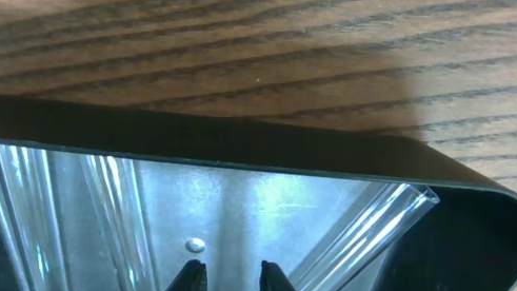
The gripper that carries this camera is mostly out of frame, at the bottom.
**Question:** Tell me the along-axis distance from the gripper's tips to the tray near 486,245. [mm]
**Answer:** 6 mm.

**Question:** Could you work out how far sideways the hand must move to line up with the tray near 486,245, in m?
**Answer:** Right by 0.074 m.

